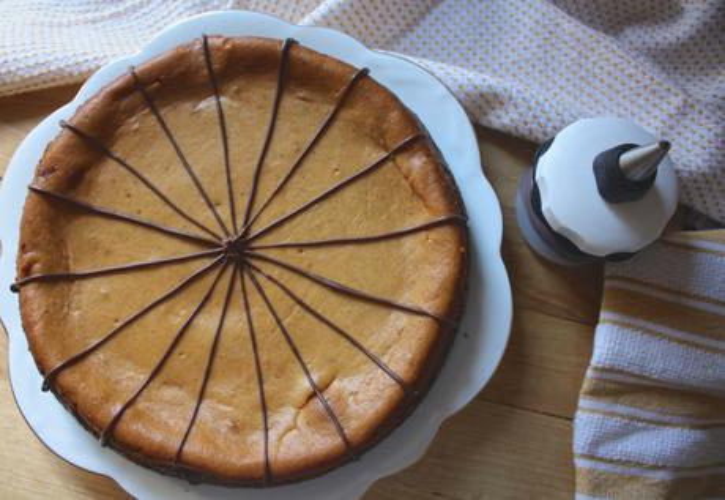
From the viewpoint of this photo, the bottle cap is 53.8 cm away.
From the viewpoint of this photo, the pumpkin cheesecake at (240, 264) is 55.3 cm away.
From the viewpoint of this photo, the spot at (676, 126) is 60.2 cm away.
